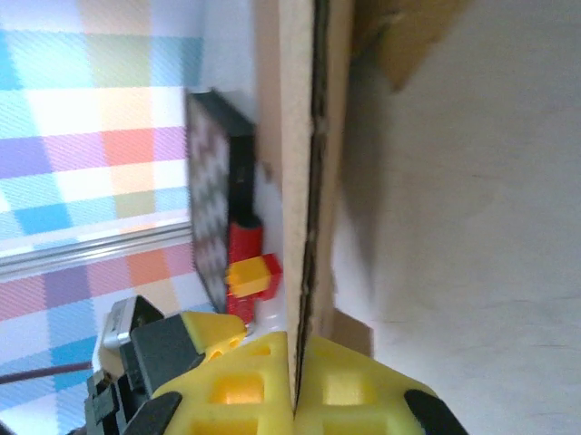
(1) The point at x=473, y=295 and the board at x=207, y=199: which of them is farther from the lens?
Solution: The board at x=207, y=199 is the more distant one.
(2) What's the camera's distance to the point at x=484, y=24?
Solution: I'd estimate 17.4 cm.
(3) Tell me how far into the scene the point at x=235, y=168 sits, measured from the camera.
Solution: I'd say 43.8 cm.
(4) So how far away from us is the point at x=438, y=242 in this picture?
Solution: Estimated at 22.5 cm.
(5) What is the distance between the camera and the point at x=44, y=72?
Solution: Close to 49.8 cm.
(6) Distance of the point at x=401, y=125 from the lens?
Solution: The camera is 23.3 cm from the point at x=401, y=125.
